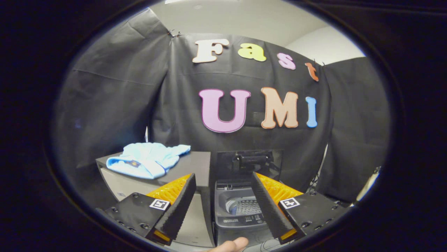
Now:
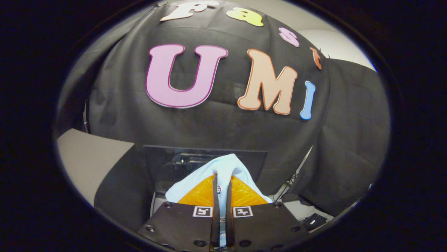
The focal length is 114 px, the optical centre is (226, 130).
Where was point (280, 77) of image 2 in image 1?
[285, 102]
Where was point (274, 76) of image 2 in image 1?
[281, 103]
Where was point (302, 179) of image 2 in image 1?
[324, 178]
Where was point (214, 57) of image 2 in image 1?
[243, 98]
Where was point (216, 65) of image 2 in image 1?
[245, 103]
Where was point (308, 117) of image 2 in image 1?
[315, 124]
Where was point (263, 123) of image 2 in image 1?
[280, 135]
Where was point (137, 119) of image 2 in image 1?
[197, 141]
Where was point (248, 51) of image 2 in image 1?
[262, 89]
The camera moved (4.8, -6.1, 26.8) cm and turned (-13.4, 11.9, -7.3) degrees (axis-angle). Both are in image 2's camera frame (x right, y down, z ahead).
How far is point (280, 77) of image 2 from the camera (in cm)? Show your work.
Same point in image 1: (285, 102)
Lens distortion: too large to triangulate
Depth ≈ 43.8 cm
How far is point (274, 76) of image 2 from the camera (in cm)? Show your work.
Same point in image 1: (281, 103)
Lens distortion: too large to triangulate
Depth ≈ 42.8 cm
